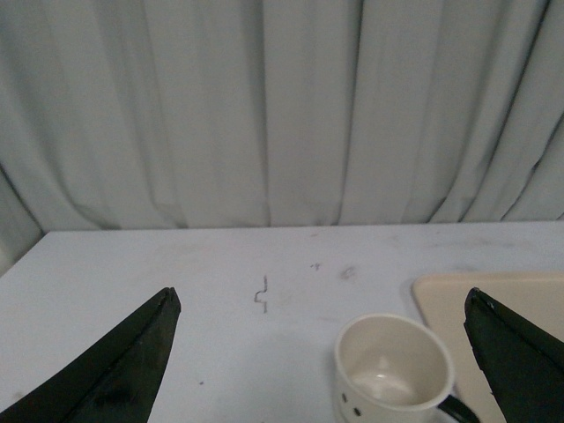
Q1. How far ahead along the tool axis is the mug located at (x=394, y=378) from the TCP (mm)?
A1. 153

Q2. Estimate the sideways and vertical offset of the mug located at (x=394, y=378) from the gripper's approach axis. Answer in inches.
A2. right by 4.3 and down by 10.2

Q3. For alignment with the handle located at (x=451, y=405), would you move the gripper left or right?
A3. right

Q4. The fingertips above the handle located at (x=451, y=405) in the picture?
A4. yes

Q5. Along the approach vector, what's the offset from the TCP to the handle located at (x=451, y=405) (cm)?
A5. 8.7

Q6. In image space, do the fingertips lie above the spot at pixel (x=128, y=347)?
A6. yes

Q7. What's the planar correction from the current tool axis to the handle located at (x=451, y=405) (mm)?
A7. right by 126 and down by 199

